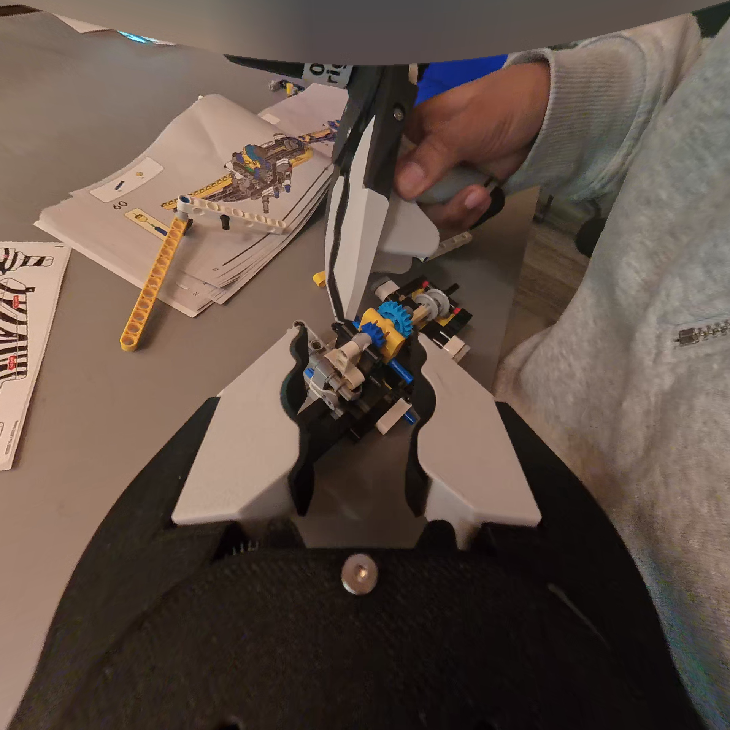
What depth would a depth sensor at the camera report for the white beam @ (232, 210)?
About 21.4 cm
How far does the long yellow beam @ (153, 277) lie from the point of view of this shot?
About 18.6 cm
Distance from camera to the striped sticker sheet @ (19, 335): does it exceed 30 cm? Write 1 for yes and 0 for no.
0
At what distance from the camera does the grey sleeve @ (601, 107) appear?
About 18.7 cm
What is the true 3D distance from the grey table @ (99, 414) to the long yellow beam @ (153, 277)?
About 8.4 cm
In the actual world, the grey sleeve @ (601, 107) is how far from the white beam @ (232, 210)?
About 24.3 cm
Does the camera see the open instruction booklet @ (221, 189) from a shorter distance than the lego assembly @ (356, 376)? Write 1 for yes and 0 for no.
0
What's the z-distance of the grey table @ (99, 414) from the camera?
About 15.4 cm
